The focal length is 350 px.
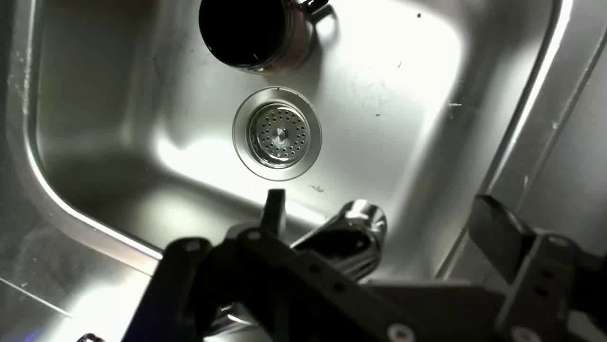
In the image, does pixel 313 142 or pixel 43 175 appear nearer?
pixel 43 175

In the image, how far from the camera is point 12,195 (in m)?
0.489

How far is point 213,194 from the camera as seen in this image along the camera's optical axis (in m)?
0.491

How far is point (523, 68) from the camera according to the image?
33.0cm

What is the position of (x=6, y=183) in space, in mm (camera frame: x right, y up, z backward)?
(-416, -17, -485)

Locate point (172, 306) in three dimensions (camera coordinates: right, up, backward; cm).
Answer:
(-3.2, -3.2, -8.3)

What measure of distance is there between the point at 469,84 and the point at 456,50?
0.041 meters

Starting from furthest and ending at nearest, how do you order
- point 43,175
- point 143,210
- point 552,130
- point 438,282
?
point 143,210
point 43,175
point 552,130
point 438,282

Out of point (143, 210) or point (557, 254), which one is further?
point (143, 210)

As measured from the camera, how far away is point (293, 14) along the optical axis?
0.324 m

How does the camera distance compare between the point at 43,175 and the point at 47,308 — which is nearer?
the point at 43,175

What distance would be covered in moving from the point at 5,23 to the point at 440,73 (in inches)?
17.25

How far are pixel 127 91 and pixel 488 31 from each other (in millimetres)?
437

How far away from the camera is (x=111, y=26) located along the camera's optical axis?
1.300 feet

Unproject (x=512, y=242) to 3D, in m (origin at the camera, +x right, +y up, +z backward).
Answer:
(0.076, -0.026, -0.128)

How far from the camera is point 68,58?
0.362 meters

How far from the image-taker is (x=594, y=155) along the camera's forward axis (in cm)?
37.2

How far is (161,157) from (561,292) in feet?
1.636

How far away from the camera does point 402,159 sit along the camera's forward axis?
425 mm

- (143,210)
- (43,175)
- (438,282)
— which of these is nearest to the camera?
(438,282)

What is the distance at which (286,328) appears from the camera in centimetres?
10.1

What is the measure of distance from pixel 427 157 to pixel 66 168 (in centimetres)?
40.8

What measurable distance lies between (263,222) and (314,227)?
341 mm
